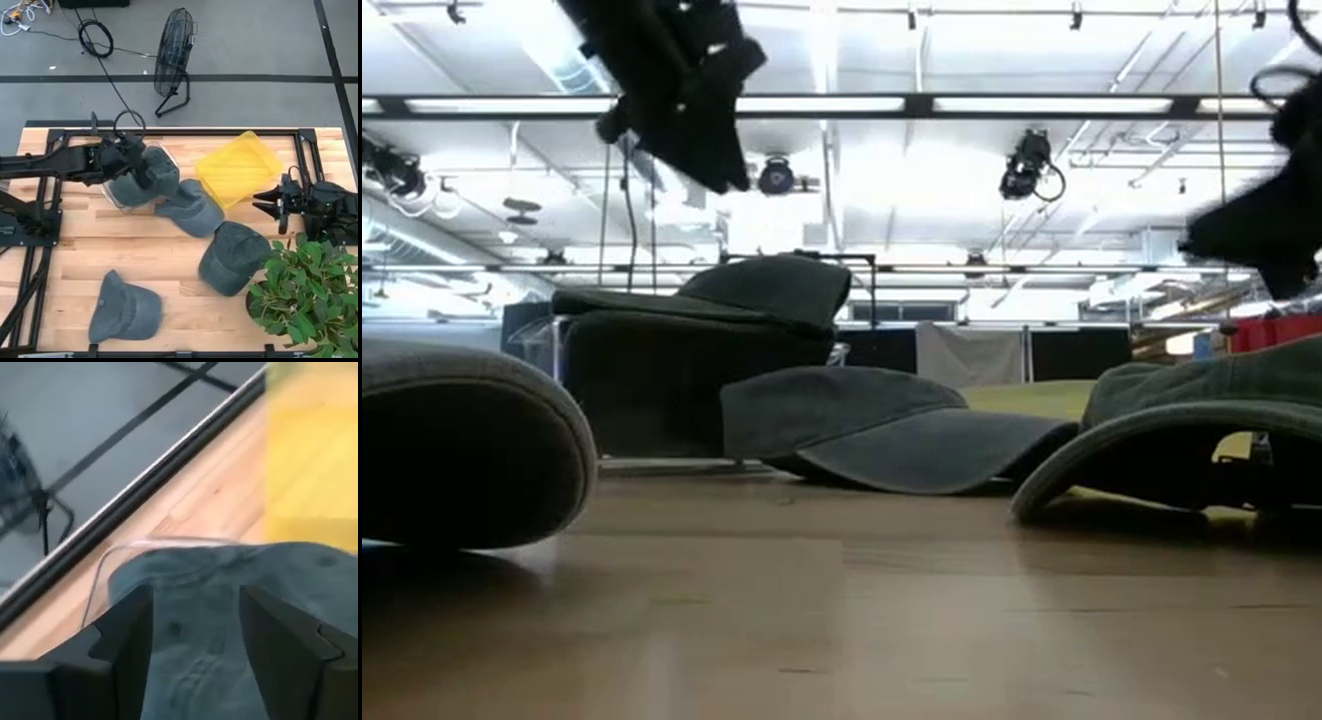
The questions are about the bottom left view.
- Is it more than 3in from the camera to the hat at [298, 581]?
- Yes
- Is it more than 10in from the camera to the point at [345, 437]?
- Yes
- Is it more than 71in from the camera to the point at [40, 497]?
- No
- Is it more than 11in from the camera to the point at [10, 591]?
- Yes
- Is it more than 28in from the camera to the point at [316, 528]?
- No
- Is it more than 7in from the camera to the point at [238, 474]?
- Yes
